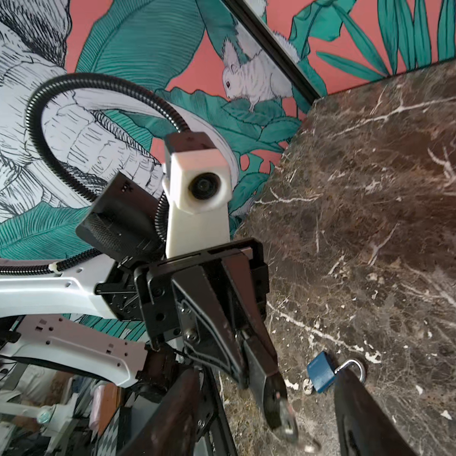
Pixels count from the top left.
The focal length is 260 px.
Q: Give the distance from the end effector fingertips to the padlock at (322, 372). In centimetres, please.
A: 28.4 centimetres from the fingertips.
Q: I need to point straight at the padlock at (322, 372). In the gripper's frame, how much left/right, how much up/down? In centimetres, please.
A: The gripper should go 7.9 centimetres to the right and 21.7 centimetres down.
